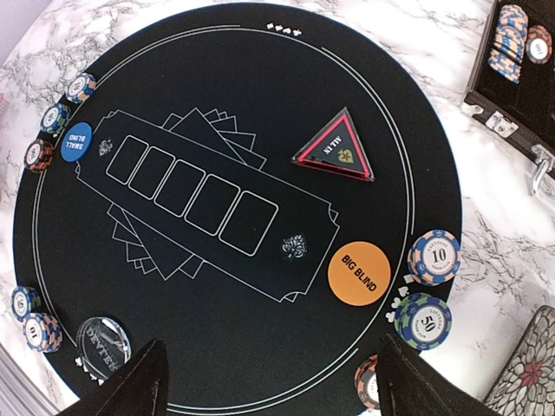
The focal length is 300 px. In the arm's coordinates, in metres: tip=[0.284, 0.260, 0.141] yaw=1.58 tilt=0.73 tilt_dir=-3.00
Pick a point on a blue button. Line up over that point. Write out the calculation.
Blue button: pixel (78, 139)
Spot straight below the gripper: (292, 319)
Error right in the image ≈ -0.233 m
Error up in the image ≈ 0.176 m
Image right, in the arm's axes = (cos(yaw), sin(yaw)) = (cos(1.58), sin(1.58)) = (-0.009, 1.000)
Image up, in the arm's axes = (-sin(yaw), cos(yaw)) = (-1.000, -0.009)
Move = error right · image right + error up · image up = -0.233 · (-0.009, 1.000) + 0.176 · (-1.000, -0.009) = (-0.174, -0.235) m
New position = tip + move = (0.284, 0.260) + (-0.174, -0.235) = (0.110, 0.025) m
Distance to move = √((-0.174)² + (-0.235)²) = 0.292 m
Already lined up (within 0.02 m)? 0.292 ≥ 0.02, so no
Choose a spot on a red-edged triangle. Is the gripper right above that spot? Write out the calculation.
Red-edged triangle: pixel (334, 151)
Spot straight below the gripper: (292, 319)
Error right in the image ≈ 0.038 m
Error up in the image ≈ 0.133 m
Image right, in the arm's axes = (cos(yaw), sin(yaw)) = (cos(1.58), sin(1.58)) = (-0.009, 1.000)
Image up, in the arm's axes = (-sin(yaw), cos(yaw)) = (-1.000, -0.009)
Move = error right · image right + error up · image up = 0.038 · (-0.009, 1.000) + 0.133 · (-1.000, -0.009) = (-0.133, 0.037) m
New position = tip + move = (0.284, 0.260) + (-0.133, 0.037) = (0.151, 0.297) m
Distance to move = √((-0.133)² + 0.037²) = 0.138 m
Lined up (within 0.02 m)? 0.138 ≥ 0.02, so no
